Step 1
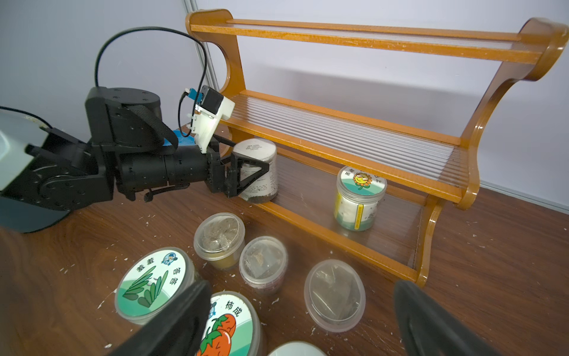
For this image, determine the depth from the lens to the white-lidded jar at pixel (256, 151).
Approx. 400 mm.

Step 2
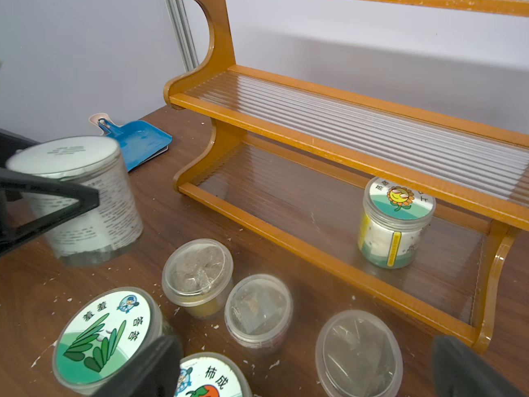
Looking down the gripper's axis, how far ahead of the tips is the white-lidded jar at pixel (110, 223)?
Approx. 175 mm.

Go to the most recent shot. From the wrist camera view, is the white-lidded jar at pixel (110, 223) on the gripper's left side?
Yes.

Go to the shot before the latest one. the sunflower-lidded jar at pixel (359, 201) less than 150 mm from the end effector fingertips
No.

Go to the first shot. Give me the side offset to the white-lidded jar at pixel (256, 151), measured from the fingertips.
76 mm to the left.

